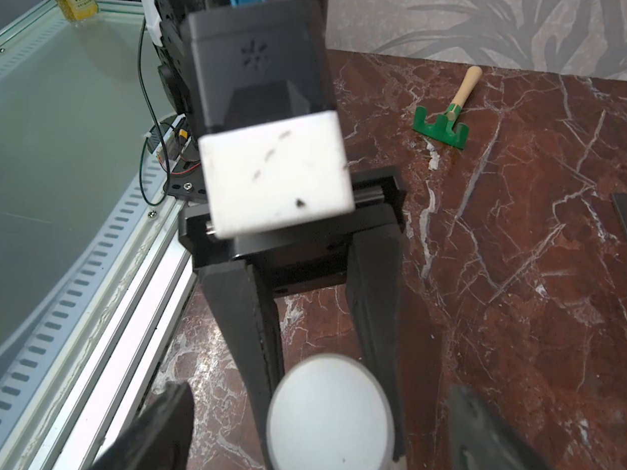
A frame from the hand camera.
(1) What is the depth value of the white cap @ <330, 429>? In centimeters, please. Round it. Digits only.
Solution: 10
